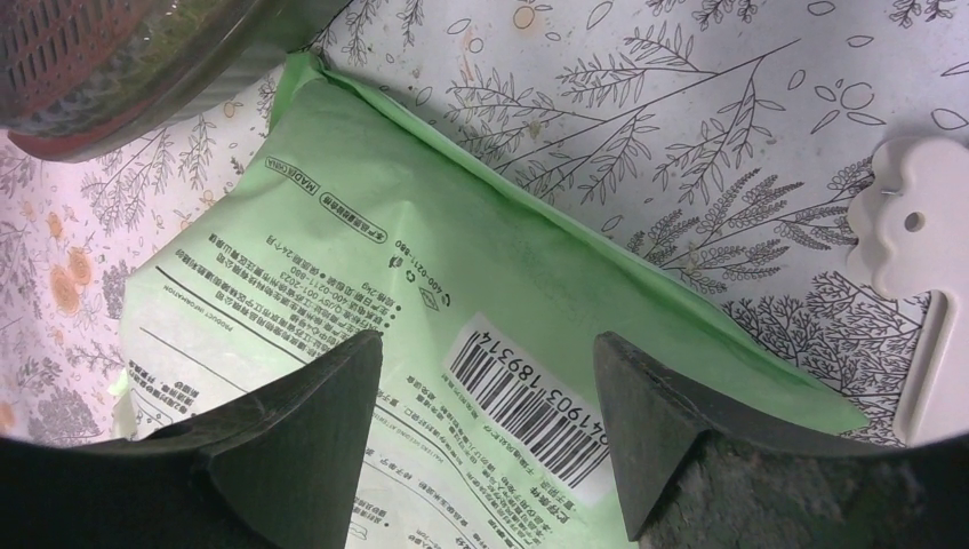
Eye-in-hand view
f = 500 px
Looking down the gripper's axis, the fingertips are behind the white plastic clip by 0.019 m.
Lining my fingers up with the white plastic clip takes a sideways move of 0.116 m right.
